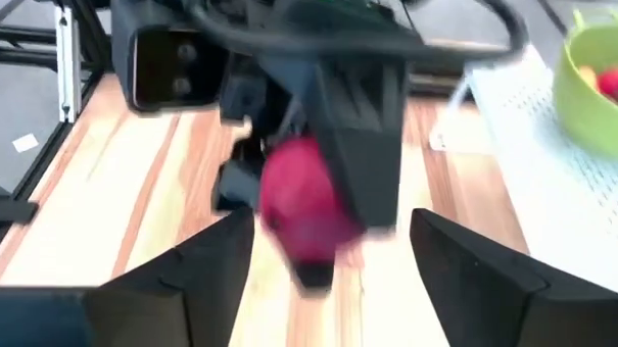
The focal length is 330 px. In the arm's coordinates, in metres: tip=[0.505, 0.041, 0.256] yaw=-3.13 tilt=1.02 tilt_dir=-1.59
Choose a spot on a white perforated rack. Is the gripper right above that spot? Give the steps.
White perforated rack: pixel (568, 185)
Where the gripper would land: (334, 219)
Gap right in the picture: about 0.227 m
Gap up in the picture: about 0.108 m
Picture right, in the arm's axes = (cos(yaw), sin(yaw)) = (cos(-3.13), sin(-3.13)) = (-1.000, -0.012)
Picture up, in the arm's axes = (-sin(yaw), cos(yaw)) = (0.012, -1.000)
Move = gap right * picture right + gap up * picture up = 0.227 * (-1.000, -0.012) + 0.108 * (0.012, -1.000) = (-0.226, -0.111) m
Goal = tip + move = (0.505, 0.041) + (-0.226, -0.111) = (0.279, -0.070) m
Distance to move = sqrt((-0.226)^2 + (-0.111)^2) = 0.252 m
Lined up (within 0.02 m)? 0.252 >= 0.02, so no
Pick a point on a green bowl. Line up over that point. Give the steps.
Green bowl: pixel (592, 118)
Where the gripper would land: (334, 219)
Gap right in the picture: about 0.232 m
Gap up in the picture: about 0.143 m
Picture right, in the arm's axes = (cos(yaw), sin(yaw)) = (cos(-3.13), sin(-3.13)) = (-1.000, -0.012)
Picture up, in the arm's axes = (-sin(yaw), cos(yaw)) = (0.012, -1.000)
Move = gap right * picture right + gap up * picture up = 0.232 * (-1.000, -0.012) + 0.143 * (0.012, -1.000) = (-0.230, -0.146) m
Goal = tip + move = (0.505, 0.041) + (-0.230, -0.146) = (0.275, -0.105) m
Distance to move = sqrt((-0.230)^2 + (-0.146)^2) = 0.272 m
Lined up already (within 0.02 m)? 0.272 >= 0.02, so no
